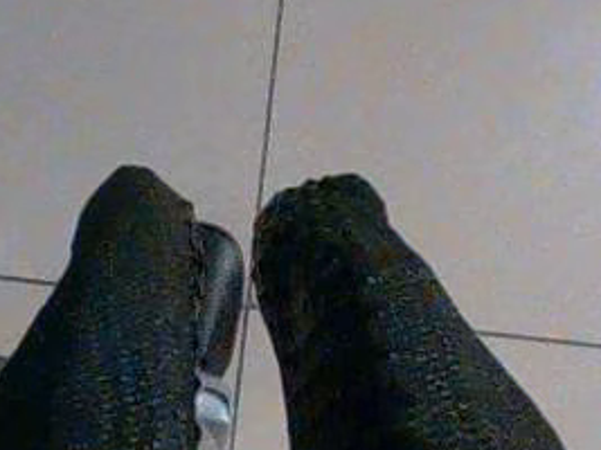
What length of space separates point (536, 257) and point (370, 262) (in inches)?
24.00

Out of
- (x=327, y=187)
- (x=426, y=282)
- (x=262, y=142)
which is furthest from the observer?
(x=262, y=142)

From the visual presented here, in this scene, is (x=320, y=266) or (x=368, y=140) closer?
(x=320, y=266)

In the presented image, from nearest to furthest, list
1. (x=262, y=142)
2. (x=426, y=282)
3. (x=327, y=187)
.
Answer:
(x=426, y=282) < (x=327, y=187) < (x=262, y=142)

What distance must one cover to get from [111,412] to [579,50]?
64.6cm

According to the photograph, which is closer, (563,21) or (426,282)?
(426,282)

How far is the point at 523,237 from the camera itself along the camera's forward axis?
2.197 ft

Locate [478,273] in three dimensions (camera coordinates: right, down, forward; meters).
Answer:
(0.122, 0.032, 0.669)

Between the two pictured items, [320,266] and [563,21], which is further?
[563,21]

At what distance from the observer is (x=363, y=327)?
0.075 m

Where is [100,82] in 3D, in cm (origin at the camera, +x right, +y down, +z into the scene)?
(-14.1, -10.1, 62.4)

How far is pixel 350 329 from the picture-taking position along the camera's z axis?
0.076 m

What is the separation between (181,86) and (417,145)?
170mm

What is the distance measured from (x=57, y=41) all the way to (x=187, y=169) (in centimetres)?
12.9

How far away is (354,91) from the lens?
0.643m

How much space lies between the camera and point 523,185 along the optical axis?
665mm

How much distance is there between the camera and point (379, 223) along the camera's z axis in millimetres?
95

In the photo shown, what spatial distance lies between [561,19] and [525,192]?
0.123m

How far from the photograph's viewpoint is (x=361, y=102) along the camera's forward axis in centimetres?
64.4

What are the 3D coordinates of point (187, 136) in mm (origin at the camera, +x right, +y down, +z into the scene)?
(-80, -63, 634)

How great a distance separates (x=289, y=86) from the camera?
638 millimetres

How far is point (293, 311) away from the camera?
0.292 ft

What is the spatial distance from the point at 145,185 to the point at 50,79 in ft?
1.831
